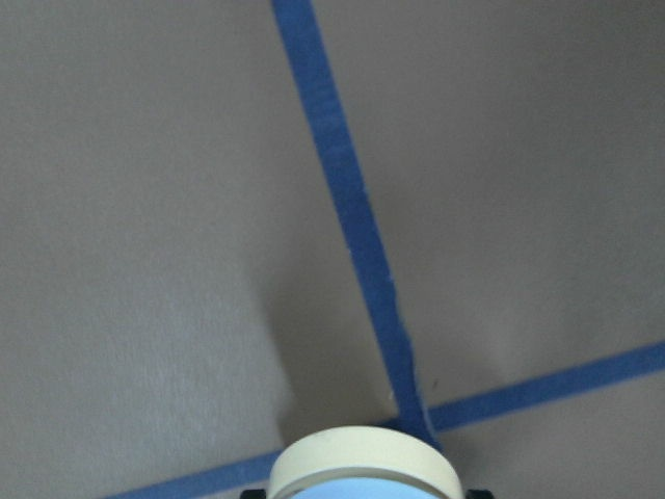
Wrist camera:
Can you tell how far the spot at (x=459, y=81) is from the camera (cm)?
16.3
From where the camera stands, is the spot at (x=21, y=169) or the spot at (x=376, y=480) closer?
spot at (x=376, y=480)
How far apart, point to point, are the spot at (x=125, y=483) and the spot at (x=376, y=480) (cm)?
11.5
Please report the distance between the lens and the spot at (x=561, y=477). Measure in cm.
18.5
Work out how far the spot at (x=164, y=194) is from the spot at (x=186, y=85). Measure in cm.
3.9
